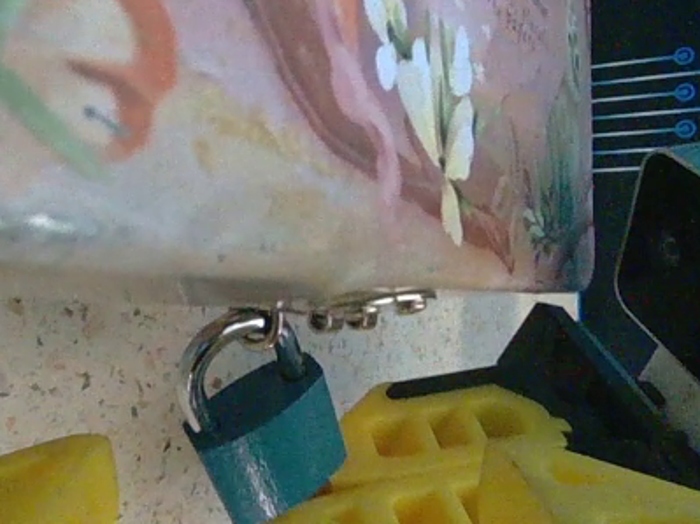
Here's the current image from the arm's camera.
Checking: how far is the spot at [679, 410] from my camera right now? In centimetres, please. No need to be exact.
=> 18 centimetres
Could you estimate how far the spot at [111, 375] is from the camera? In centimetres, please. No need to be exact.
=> 15 centimetres
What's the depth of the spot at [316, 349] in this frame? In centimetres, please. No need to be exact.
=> 23 centimetres
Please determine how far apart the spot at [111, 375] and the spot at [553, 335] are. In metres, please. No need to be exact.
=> 0.11 metres
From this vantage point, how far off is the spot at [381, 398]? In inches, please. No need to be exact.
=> 6 inches
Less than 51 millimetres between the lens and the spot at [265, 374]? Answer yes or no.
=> no
